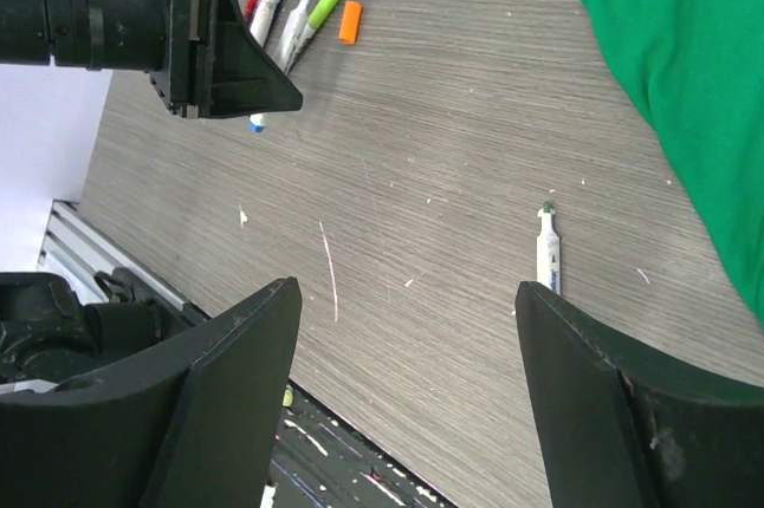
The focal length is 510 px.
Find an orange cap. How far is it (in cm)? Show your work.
Pixel: (353, 8)
Opposite edges: (346, 43), (353, 2)
Size in pixels = sqrt((353 - 346)^2 + (43 - 2)^2) = 42 px
Actual size ≈ 3.1 cm
Depth = focal length * actual size / size in pixels = 510 * 3.1 / 42 = 37.6 cm
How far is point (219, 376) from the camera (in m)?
0.09
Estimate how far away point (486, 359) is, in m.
0.31
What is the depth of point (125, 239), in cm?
57.3
